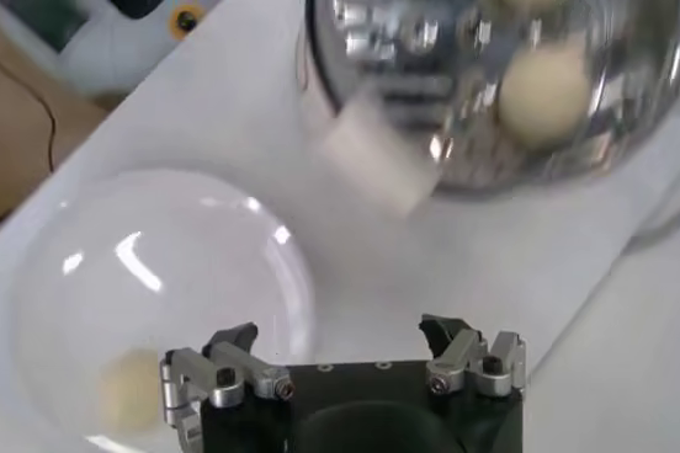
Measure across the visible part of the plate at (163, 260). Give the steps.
True size: about 31.2 cm
Edges: (27, 393), (275, 218)
Apparent size = sqrt((275 - 27)^2 + (393 - 218)^2) = 304 px
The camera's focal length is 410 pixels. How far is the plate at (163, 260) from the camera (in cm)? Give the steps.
Depth = focal length * true size / apparent size = 410 * 31.2 / 304 = 42.1 cm
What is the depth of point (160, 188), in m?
0.42
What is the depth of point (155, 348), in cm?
44.4
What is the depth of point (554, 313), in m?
0.54
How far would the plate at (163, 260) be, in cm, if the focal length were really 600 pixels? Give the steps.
Depth = focal length * true size / apparent size = 600 * 31.2 / 304 = 61.6 cm
